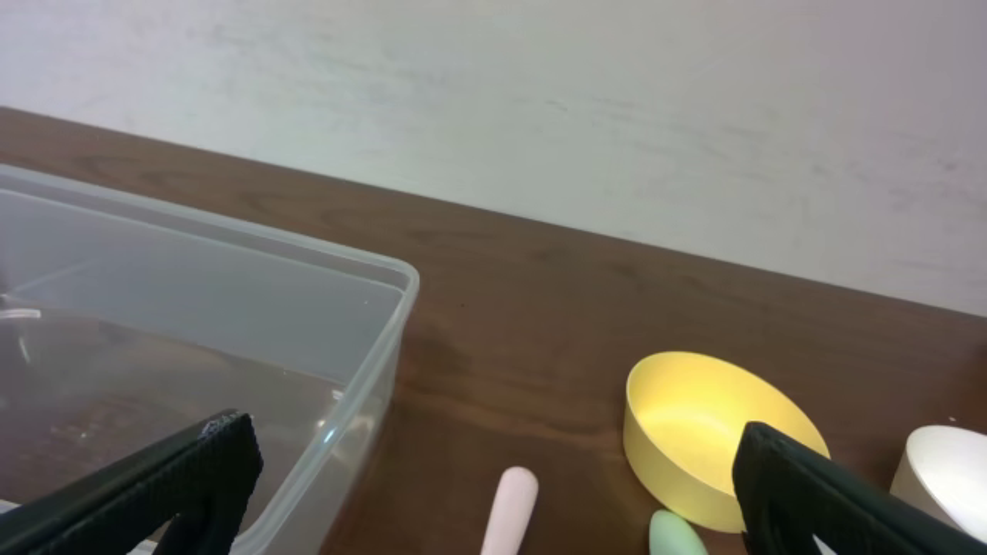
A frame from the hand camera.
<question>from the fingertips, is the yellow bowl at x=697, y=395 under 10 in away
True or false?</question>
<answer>false</answer>
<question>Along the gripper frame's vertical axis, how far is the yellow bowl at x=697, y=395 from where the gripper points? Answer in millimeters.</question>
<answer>down by 157 mm</answer>
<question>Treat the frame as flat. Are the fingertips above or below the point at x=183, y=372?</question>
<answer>below</answer>
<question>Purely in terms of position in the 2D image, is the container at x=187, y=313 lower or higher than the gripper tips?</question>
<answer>higher</answer>
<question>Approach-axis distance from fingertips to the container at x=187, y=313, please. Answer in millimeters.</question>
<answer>212 mm</answer>
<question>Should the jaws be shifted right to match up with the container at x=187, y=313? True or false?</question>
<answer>false</answer>
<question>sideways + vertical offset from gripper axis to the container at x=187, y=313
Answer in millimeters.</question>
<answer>left by 199 mm, then down by 87 mm</answer>
